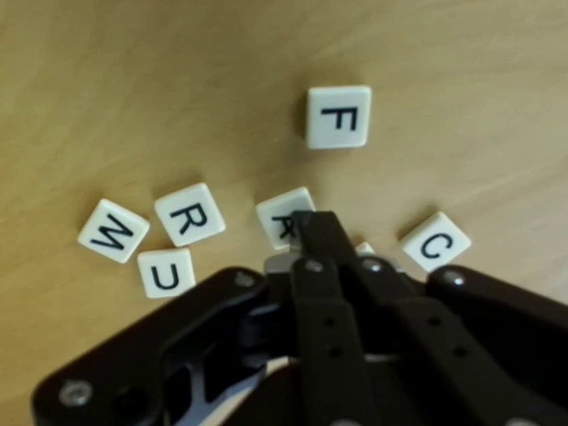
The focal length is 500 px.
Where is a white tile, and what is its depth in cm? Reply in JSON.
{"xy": [188, 213], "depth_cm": 16.5}
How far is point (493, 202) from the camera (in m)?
0.174
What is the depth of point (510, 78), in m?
0.152
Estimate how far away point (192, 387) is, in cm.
10.2
